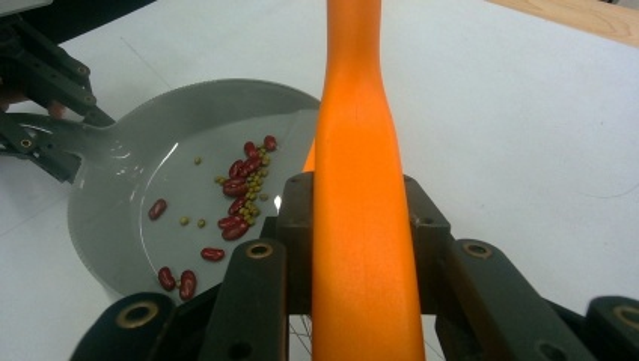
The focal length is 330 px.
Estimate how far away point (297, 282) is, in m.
0.08
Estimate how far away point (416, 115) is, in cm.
25.4
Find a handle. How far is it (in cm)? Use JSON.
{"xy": [366, 319], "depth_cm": 6.4}
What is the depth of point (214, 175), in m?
0.24
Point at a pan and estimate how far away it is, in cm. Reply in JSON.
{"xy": [196, 124], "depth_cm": 26.6}
